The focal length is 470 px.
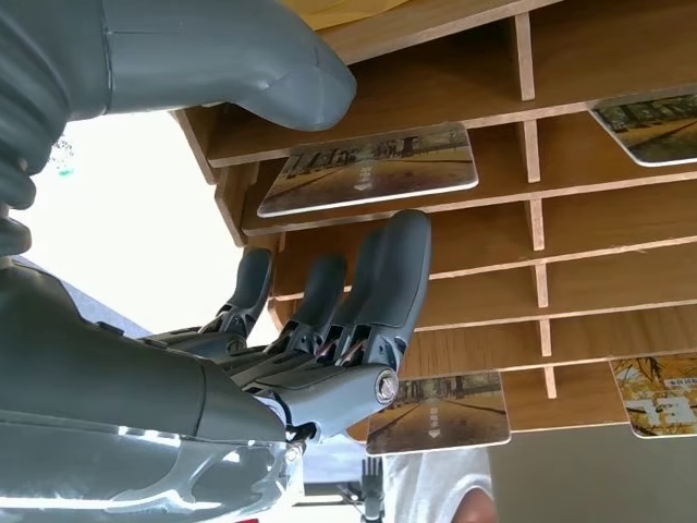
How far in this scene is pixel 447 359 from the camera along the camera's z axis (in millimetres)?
188

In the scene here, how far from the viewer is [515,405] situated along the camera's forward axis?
0.19 m

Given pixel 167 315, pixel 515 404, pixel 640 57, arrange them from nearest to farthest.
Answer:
pixel 640 57 < pixel 515 404 < pixel 167 315

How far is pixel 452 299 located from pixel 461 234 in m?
0.03

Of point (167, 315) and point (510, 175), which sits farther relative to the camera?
point (167, 315)

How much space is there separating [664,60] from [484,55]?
4.7 centimetres

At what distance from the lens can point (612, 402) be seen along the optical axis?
0.18 meters

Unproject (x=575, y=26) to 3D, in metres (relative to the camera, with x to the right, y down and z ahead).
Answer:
(0.067, -0.069, 0.137)

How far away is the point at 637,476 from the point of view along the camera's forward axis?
28.1 centimetres

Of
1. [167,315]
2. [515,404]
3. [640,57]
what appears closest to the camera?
[640,57]

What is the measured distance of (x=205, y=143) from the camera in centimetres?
14.5

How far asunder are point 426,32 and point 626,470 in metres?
0.29

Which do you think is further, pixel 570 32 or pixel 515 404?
pixel 515 404

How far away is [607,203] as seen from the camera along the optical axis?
5.99 inches

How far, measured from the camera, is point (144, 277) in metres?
0.35

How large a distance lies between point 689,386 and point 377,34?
0.491ft

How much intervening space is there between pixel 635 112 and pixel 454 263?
0.07 metres

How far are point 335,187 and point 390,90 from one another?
0.158ft

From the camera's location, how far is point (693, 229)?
140mm

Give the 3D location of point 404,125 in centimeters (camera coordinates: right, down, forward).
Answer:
(1.6, -3.9, 13.4)

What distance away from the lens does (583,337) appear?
173 millimetres

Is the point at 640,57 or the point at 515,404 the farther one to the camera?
the point at 515,404

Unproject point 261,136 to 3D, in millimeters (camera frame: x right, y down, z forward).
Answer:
(-27, -39, 147)
